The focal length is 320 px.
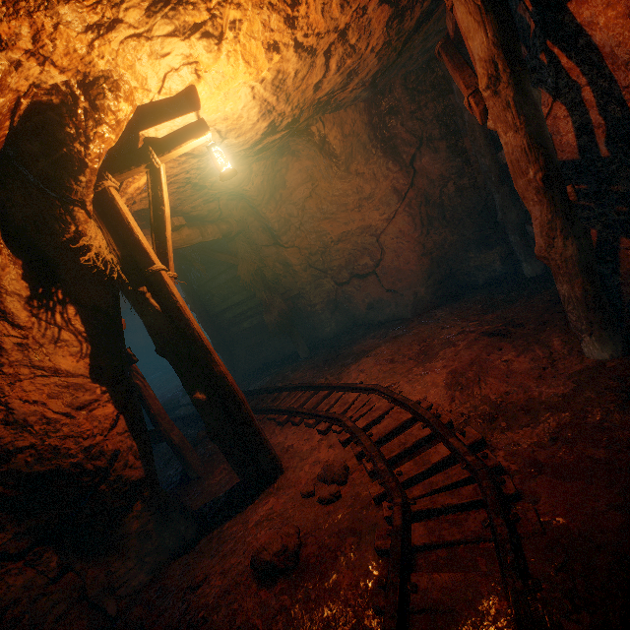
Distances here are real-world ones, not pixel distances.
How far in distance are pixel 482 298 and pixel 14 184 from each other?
6.93 m

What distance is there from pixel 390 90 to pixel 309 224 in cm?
317

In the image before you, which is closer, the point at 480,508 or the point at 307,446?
the point at 480,508

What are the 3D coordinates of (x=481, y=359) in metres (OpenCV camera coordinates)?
(2.15, 0.58, 4.05)

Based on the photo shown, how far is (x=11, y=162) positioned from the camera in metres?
2.80

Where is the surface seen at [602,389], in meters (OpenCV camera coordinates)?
(2.65, 0.68, 2.90)

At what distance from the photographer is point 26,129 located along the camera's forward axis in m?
2.74

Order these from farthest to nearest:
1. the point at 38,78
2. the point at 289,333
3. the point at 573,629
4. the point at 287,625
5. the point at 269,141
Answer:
the point at 289,333
the point at 269,141
the point at 38,78
the point at 287,625
the point at 573,629

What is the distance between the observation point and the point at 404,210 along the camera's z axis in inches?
267

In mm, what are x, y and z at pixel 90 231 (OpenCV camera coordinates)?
(-2350, -869, 3291)

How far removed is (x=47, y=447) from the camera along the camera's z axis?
111 inches

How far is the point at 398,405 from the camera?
4070 millimetres

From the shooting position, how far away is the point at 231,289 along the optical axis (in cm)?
949

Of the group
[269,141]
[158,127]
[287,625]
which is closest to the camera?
[287,625]

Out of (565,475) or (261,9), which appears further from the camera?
(261,9)

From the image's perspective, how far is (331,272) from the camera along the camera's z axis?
8.29 metres

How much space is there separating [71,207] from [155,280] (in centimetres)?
101

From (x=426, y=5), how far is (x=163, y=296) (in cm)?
510

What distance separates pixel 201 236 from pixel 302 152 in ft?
9.45

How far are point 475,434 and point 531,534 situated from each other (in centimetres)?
103

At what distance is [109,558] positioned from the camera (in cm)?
330

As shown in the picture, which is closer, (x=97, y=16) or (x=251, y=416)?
(x=97, y=16)

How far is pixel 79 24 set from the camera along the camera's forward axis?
227cm
